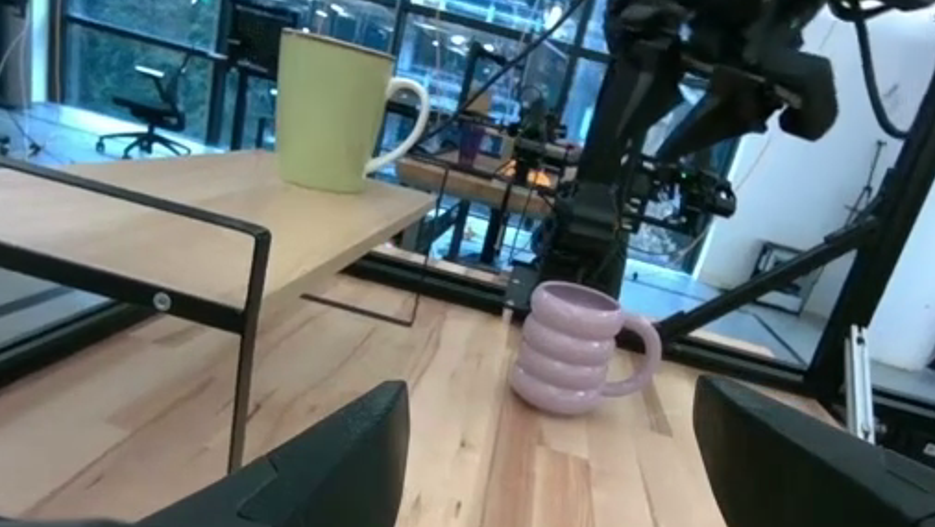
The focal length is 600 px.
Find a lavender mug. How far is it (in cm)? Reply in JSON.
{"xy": [575, 320], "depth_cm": 51.7}
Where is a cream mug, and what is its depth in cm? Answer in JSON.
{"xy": [337, 82], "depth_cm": 47.2}
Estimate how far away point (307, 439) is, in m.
0.080
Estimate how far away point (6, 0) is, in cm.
336.4
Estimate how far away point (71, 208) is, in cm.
30.2
